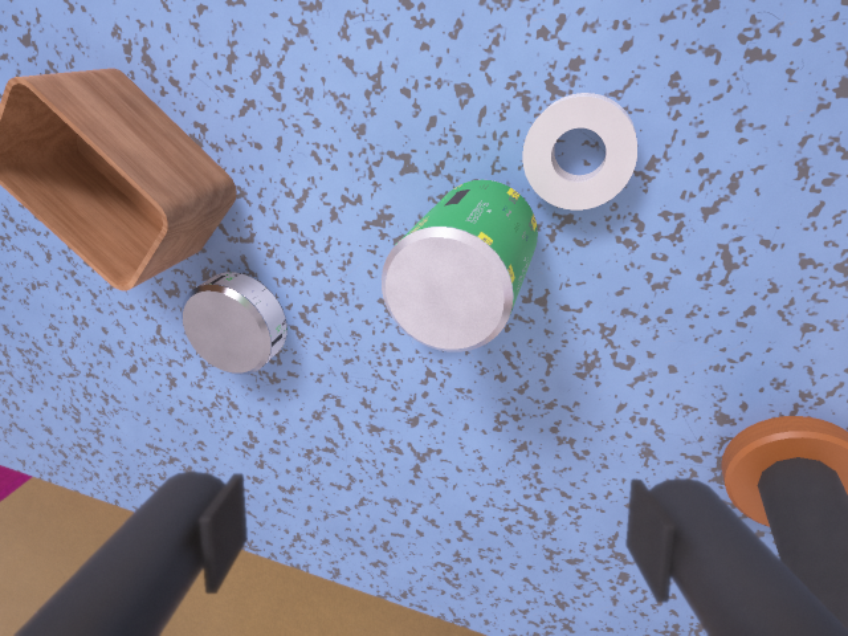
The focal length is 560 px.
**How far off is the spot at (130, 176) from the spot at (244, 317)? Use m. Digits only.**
0.133

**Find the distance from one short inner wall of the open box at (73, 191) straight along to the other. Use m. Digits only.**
0.128

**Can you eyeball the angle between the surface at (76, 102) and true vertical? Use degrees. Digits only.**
0

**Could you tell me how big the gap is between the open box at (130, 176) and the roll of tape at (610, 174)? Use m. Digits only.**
0.227

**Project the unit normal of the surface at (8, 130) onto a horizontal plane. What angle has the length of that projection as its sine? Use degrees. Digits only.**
90

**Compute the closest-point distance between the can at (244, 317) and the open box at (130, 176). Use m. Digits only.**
0.024

